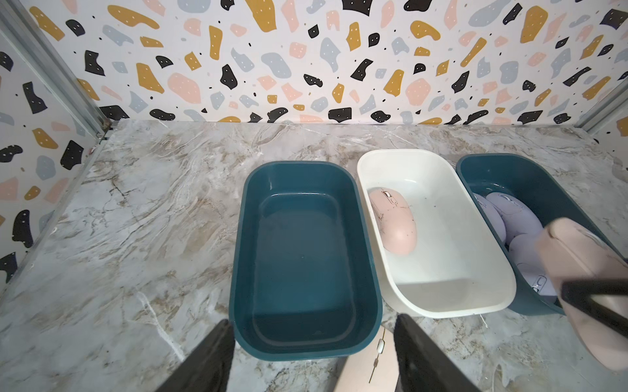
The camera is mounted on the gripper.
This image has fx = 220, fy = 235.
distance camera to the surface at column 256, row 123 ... 480 mm
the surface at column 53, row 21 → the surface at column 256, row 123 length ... 329 mm
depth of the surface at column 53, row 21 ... 341 mm
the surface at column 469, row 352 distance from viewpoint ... 276 mm
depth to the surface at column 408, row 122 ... 542 mm
